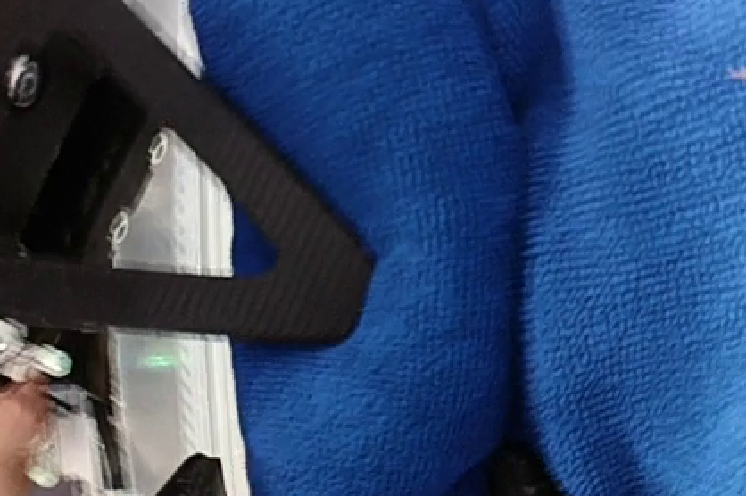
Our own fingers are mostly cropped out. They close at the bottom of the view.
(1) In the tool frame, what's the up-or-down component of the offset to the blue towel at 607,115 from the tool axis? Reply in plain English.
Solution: To bring the jaws onto the blue towel at 607,115 vertically in the wrist view, the gripper should travel 61 millimeters up.
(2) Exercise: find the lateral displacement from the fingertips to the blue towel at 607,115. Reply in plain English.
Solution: The left/right displacement of the blue towel at 607,115 relative to the tool tip is 33 millimeters right.
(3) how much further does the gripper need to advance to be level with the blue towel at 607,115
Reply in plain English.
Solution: Measured along the approach axis, the fingertips are short of the blue towel at 607,115 by 9 millimeters.
